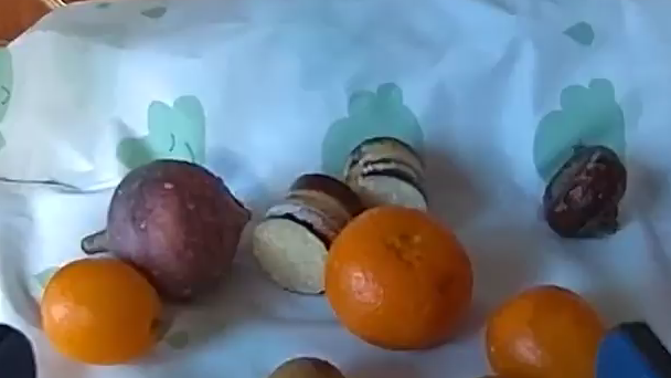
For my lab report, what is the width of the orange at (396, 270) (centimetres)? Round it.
~5 centimeters
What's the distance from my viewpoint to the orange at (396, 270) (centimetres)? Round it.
~20 centimeters
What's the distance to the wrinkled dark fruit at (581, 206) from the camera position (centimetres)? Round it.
~23 centimeters
